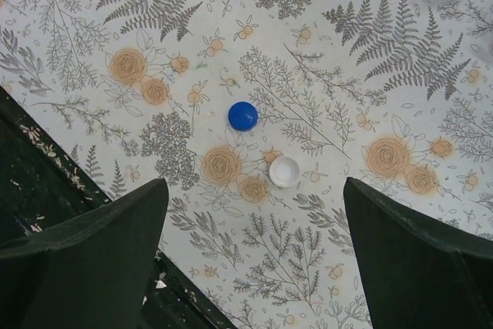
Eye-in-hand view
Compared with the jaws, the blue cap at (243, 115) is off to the left.
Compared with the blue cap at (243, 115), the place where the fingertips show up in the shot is lower.
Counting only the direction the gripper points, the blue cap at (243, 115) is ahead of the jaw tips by 14.9 cm.
